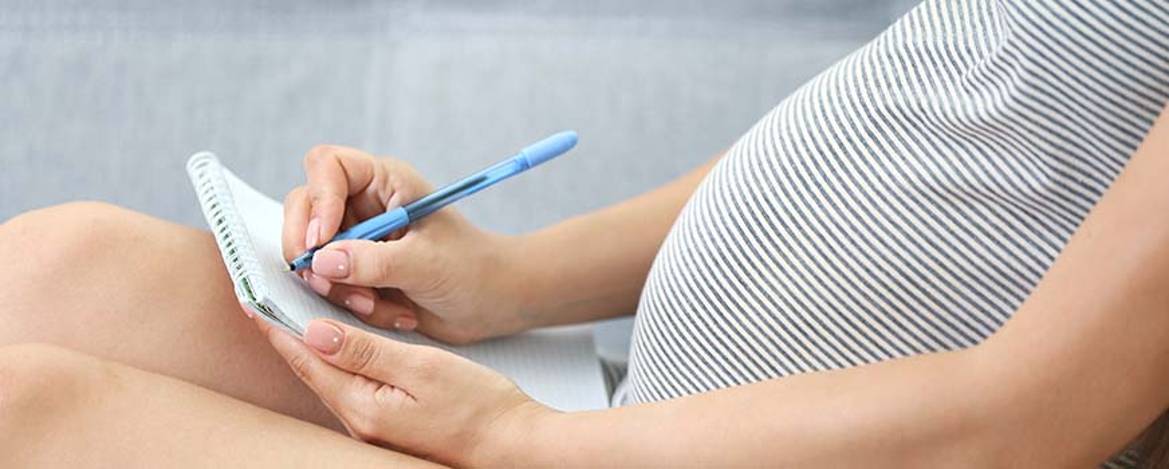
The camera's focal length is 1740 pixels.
Figure out the length of the blue pen at pixel (x=452, y=192). Give it in mm. ~140 millimeters
What is the true length of the spiral notebook at pixel (x=295, y=302), not its size in pixels, in mm? ~196 millimeters
How far is the blue pen at pixel (x=452, y=192) located from the spiral notebook at pixel (x=295, y=302), in mm? ~88 millimeters
What is the distance between the camera and the blue pen at pixel (x=452, y=192), in mm? ~769 millimeters
Depth reading at the spiral notebook at pixel (x=295, y=302), in mm? ~727 millimeters
